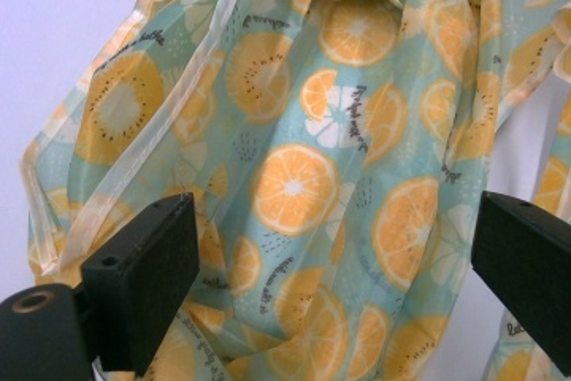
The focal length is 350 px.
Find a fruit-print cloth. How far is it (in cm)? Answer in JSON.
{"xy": [313, 111], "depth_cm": 20.8}
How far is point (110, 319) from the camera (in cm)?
6.4
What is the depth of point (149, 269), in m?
0.072
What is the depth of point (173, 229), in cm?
8.4
